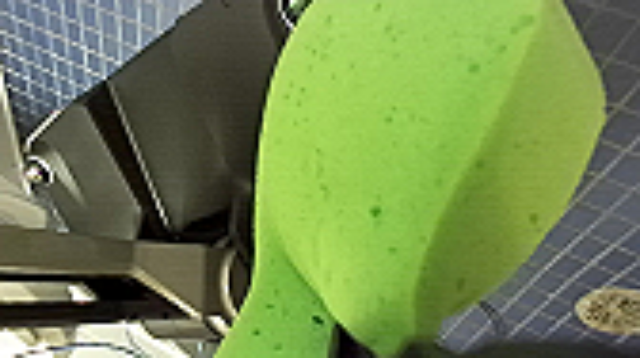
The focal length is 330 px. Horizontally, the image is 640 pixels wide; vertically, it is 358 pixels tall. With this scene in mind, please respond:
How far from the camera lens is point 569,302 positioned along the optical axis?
0.671 m

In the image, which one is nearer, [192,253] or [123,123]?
[192,253]

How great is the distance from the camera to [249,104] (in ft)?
1.128

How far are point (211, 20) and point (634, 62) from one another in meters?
0.549

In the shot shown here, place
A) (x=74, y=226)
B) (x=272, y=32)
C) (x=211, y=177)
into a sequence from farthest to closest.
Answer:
(x=74, y=226) > (x=211, y=177) > (x=272, y=32)

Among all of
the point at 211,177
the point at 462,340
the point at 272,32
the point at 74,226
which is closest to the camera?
the point at 272,32

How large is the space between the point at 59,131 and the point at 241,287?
388 mm

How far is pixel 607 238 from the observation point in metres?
0.580

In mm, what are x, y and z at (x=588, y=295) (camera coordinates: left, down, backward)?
(-546, 223, -648)

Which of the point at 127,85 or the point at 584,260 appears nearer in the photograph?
the point at 127,85

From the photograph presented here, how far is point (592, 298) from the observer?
2.135ft

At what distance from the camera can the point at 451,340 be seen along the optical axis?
82.3 centimetres

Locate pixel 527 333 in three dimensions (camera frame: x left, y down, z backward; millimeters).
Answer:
(-484, 338, -737)

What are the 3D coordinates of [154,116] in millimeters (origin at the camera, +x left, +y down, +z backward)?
(219, -92, -464)

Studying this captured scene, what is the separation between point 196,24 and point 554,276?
760 mm

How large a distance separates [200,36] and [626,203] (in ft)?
2.258

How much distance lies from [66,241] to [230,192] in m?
0.193

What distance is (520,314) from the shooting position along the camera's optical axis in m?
0.725

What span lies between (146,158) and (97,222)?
17.0 cm

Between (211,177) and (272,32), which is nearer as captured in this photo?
(272,32)

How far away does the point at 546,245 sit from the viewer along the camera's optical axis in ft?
2.050

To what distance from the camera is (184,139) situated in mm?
450

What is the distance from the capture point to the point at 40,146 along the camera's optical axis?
542 millimetres
